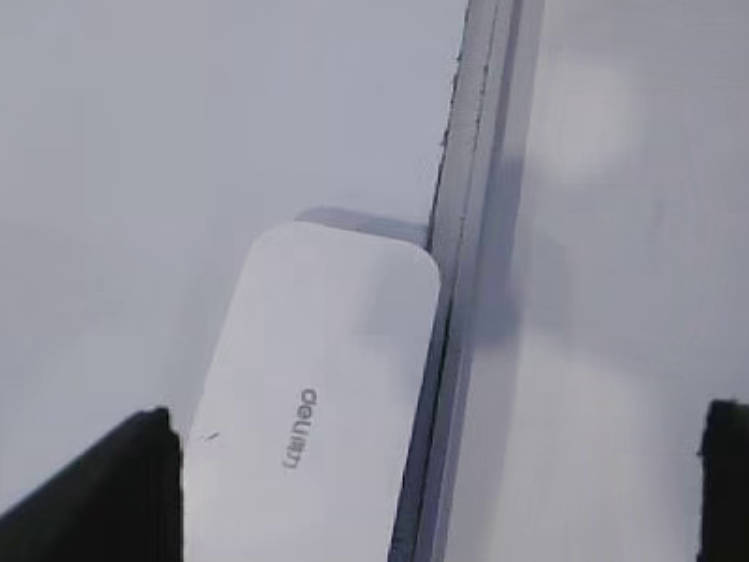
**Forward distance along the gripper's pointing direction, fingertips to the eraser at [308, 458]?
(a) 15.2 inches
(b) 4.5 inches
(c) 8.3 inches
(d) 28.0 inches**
b

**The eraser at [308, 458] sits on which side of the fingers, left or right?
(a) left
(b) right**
a

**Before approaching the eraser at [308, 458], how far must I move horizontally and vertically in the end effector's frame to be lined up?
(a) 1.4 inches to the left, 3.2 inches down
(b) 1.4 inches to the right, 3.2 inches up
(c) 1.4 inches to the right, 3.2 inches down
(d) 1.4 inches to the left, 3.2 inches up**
a

